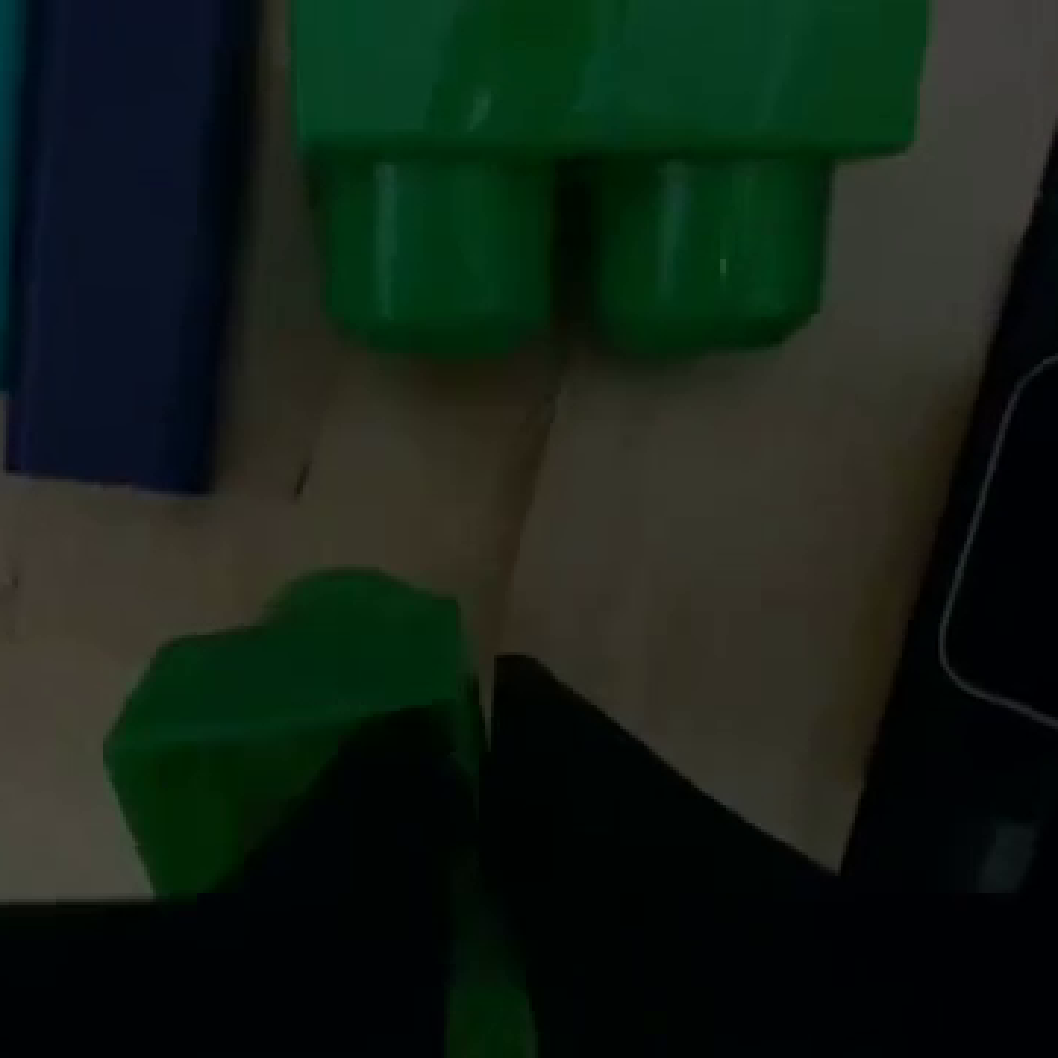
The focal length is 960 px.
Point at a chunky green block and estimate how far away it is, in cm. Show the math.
Pixel: (689, 104)
Opposite edges: (310, 177), (830, 177)
Size in the image = 830 - 310 = 520 px
True size ~ 5.7 cm
Distance = focal length * true size / size in the image = 960 * 5.7 / 520 = 10.5 cm
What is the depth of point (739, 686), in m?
0.14
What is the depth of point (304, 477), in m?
0.13
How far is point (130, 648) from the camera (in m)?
0.13
